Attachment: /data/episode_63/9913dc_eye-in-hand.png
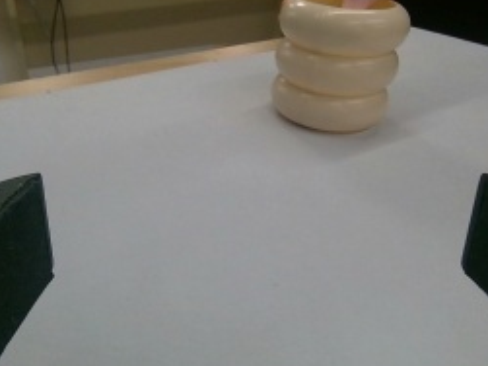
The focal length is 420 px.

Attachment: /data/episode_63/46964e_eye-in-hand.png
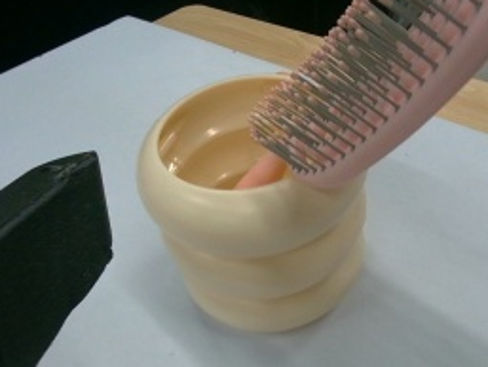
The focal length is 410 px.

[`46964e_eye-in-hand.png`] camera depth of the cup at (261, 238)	15.6 cm
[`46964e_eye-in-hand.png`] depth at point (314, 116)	12.7 cm
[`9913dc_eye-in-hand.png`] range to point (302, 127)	37.7 cm
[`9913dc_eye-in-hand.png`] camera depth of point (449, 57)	57.7 cm
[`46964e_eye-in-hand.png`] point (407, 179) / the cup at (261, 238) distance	16.0 cm
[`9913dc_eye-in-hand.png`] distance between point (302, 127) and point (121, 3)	140.4 cm
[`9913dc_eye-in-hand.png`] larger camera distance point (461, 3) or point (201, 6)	Point (201, 6)
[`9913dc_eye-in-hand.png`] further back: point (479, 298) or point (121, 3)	Point (121, 3)
